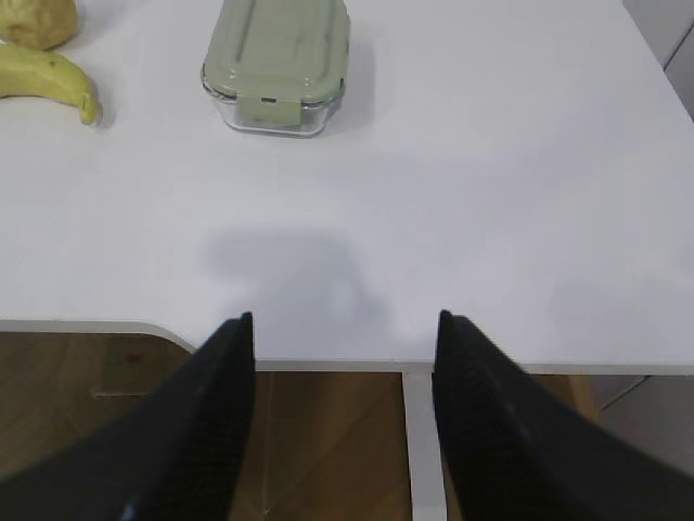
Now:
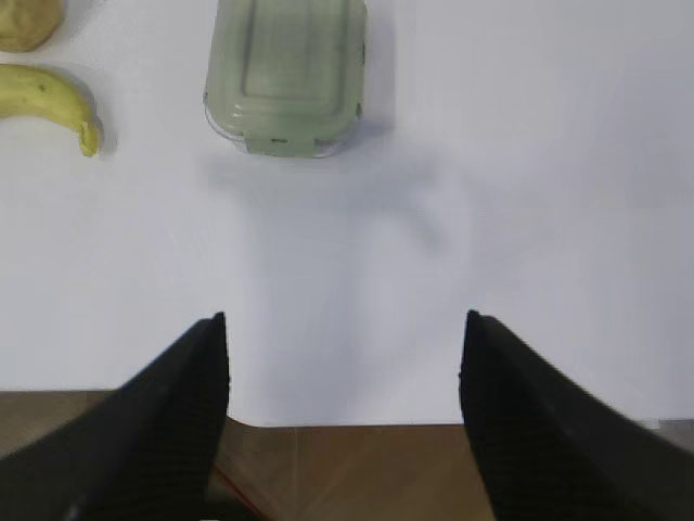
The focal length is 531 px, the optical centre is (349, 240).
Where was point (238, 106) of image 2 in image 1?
[233, 71]
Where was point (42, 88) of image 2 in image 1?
[53, 64]
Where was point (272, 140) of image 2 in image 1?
[262, 100]
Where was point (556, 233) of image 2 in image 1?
[526, 206]
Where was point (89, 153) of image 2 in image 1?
[87, 120]
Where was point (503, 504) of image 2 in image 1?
on the gripper
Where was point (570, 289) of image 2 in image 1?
[544, 251]
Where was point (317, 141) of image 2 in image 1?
[303, 103]
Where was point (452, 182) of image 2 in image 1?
[427, 164]
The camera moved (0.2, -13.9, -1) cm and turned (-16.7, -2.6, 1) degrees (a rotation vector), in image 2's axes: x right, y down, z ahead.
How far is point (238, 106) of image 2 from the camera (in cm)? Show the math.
In image 1: (233, 71)
Lens distortion: small
Corrected for the turn = (233, 71) rotated by (16.7, 2.6, -1) degrees = (238, -118)
Parallax in y = -118 - 106 = -224 px
Pixels from centre = -118 - 240 = -358 px
Depth = (focal length * move down - pixels from centre * move ahead) / parallax = (531 * (-13.9) - (-358) * (-1)) / (-224) = (-7380.9 - 358) / (-224) = -7738.9 / (-224) = 34.5 cm
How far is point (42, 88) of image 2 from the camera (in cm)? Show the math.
In image 1: (53, 64)
Lens distortion: small
Corrected for the turn = (53, 64) rotated by (16.7, 2.6, -1) degrees = (37, -118)
Parallax in y = -118 - 88 = -206 px
Pixels from centre = -118 - 240 = -358 px
Depth = (focal length * move down - pixels from centre * move ahead) / parallax = (531 * (-13.9) - (-358) * (-1)) / (-206) = (-7380.9 - 358) / (-206) = -7738.9 / (-206) = 37.6 cm
